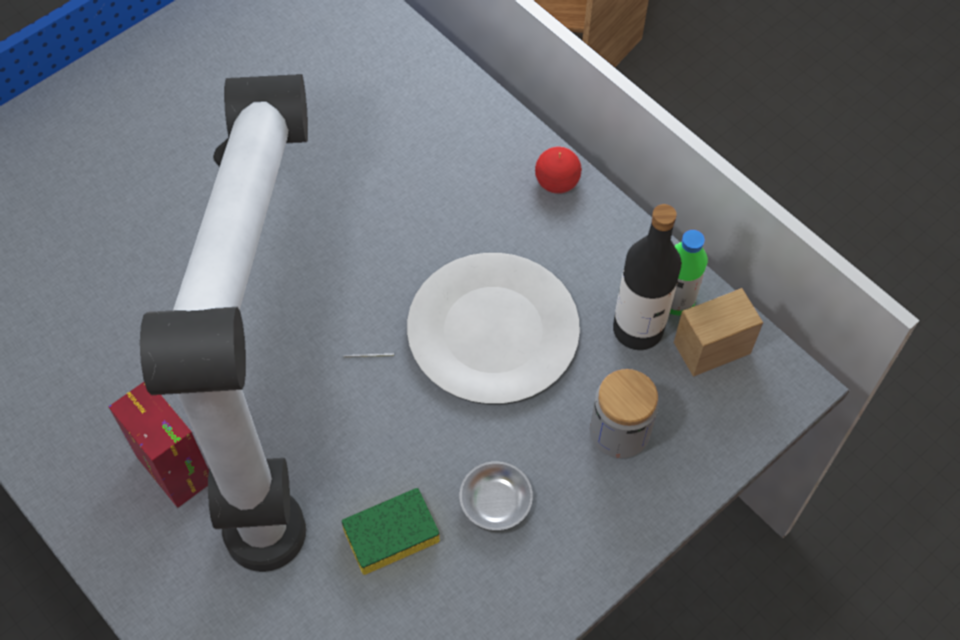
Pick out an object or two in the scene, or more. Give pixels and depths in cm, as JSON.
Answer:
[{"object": "box", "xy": [162, 443], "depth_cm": 165.2}, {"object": "block", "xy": [717, 332], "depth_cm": 181.7}]

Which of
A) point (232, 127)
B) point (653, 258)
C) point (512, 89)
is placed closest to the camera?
point (232, 127)

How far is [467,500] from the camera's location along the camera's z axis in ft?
5.847

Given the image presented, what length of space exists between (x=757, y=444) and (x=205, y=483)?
2.531 ft

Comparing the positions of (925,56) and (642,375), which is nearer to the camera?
(642,375)

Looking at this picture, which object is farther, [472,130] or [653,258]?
[472,130]

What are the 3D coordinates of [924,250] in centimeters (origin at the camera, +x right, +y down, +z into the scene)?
(98.2, -15.4, 288.1)

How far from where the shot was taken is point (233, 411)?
4.563 feet

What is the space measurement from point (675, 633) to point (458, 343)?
878 mm

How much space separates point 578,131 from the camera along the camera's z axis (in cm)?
220.5

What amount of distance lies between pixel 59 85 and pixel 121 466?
0.703m

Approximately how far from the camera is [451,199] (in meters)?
2.040

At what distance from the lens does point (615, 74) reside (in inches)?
79.96

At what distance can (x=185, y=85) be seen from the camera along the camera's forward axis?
2.148 meters

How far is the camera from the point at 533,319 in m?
1.930

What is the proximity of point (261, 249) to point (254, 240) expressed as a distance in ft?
1.905

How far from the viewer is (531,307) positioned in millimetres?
1940

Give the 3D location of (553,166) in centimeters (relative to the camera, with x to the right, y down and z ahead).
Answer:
(11.2, -23.5, 199.3)
